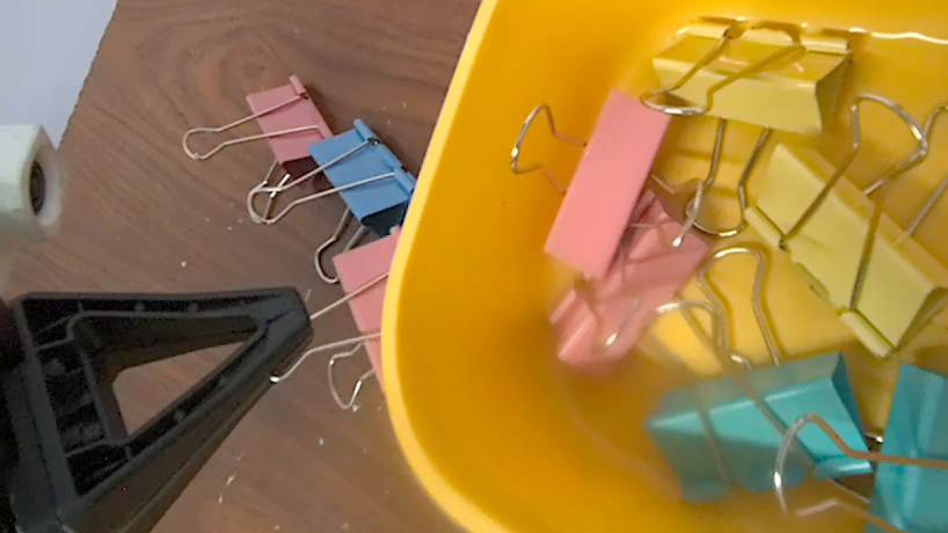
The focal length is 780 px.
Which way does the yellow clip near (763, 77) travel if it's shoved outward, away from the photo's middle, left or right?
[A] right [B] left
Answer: [A]
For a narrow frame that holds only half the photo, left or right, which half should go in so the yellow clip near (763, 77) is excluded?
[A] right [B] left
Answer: [B]
